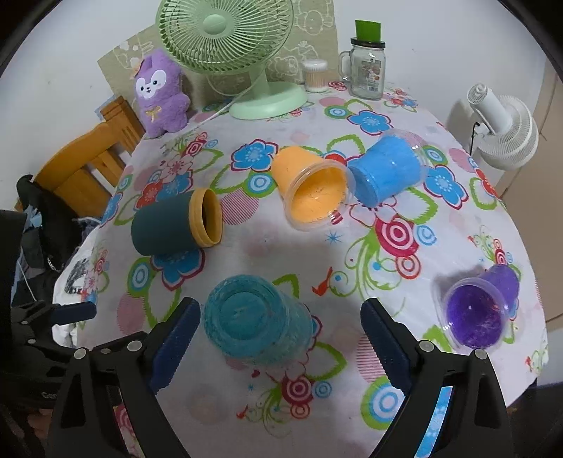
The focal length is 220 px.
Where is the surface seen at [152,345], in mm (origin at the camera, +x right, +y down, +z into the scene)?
(-52, 42, 70)

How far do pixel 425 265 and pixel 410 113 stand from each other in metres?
0.348

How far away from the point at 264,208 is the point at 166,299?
0.160 m

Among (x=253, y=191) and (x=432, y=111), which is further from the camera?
(x=432, y=111)

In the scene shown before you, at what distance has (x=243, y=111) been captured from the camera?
38.1cm

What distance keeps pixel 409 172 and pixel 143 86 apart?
546 millimetres

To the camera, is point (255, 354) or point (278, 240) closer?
point (255, 354)

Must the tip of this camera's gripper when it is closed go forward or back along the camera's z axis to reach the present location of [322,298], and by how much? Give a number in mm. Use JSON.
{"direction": "forward", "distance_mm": 68}

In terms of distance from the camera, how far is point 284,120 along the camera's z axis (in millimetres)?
360

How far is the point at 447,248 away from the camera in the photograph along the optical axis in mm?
194

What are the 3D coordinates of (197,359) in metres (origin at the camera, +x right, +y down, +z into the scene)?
(-0.082, 0.119, 0.184)

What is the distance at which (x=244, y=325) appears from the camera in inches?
4.72

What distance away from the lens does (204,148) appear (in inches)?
14.01

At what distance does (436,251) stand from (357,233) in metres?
0.097

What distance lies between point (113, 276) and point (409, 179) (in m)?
0.413

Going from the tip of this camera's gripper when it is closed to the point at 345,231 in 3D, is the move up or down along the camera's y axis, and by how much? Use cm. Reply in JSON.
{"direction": "up", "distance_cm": 4.7}

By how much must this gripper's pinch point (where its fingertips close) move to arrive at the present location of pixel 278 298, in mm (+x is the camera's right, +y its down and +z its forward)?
(-2, -4, -6)

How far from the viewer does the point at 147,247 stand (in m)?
0.221

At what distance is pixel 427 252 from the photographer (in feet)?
0.648

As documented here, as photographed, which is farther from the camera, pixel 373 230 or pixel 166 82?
pixel 166 82

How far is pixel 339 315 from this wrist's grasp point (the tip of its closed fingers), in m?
0.085

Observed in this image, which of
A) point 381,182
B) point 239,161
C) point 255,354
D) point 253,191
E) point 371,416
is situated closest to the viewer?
point 255,354

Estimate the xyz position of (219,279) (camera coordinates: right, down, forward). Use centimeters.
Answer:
(-6.4, 4.1, 22.5)

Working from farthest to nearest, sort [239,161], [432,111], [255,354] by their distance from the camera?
1. [432,111]
2. [239,161]
3. [255,354]

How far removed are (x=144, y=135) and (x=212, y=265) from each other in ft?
1.652

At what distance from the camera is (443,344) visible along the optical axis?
0.149m

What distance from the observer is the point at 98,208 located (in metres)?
0.661
